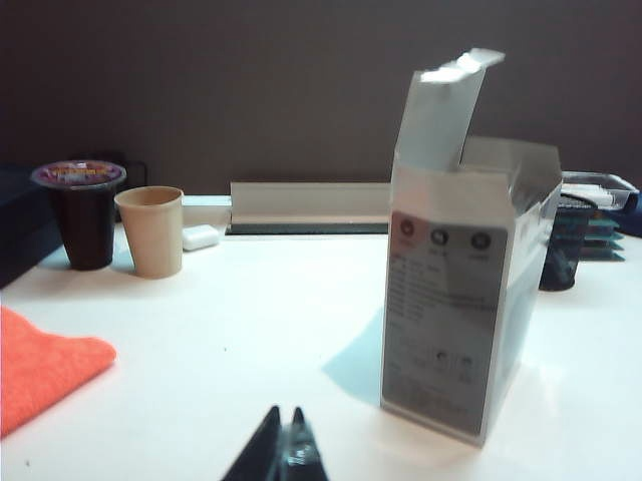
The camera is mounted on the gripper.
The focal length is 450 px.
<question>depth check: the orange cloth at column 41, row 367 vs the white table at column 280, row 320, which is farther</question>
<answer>the white table</answer>
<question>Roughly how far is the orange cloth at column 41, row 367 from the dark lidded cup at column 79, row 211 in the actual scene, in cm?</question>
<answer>20.2 cm</answer>
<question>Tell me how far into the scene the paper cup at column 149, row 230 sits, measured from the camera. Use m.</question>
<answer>0.507 m</answer>
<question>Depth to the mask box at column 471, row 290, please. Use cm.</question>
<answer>28.0 cm</answer>
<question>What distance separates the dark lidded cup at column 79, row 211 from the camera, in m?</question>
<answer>0.505 m</answer>
